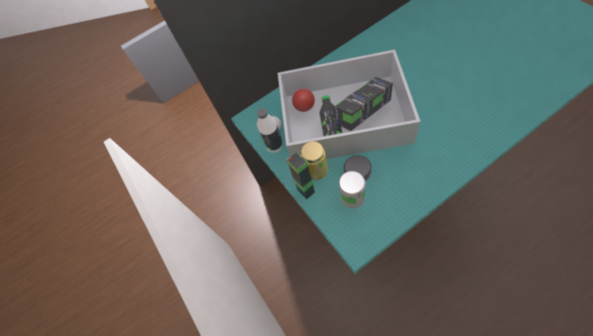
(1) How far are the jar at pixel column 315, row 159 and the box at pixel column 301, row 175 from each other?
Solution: 3.1 in
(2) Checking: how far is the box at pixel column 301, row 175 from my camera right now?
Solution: 38.3 in
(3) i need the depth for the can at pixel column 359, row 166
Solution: 43.2 in
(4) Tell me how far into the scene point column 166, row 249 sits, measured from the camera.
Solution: 34.3 in
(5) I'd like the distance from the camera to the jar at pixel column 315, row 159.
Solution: 40.4 in
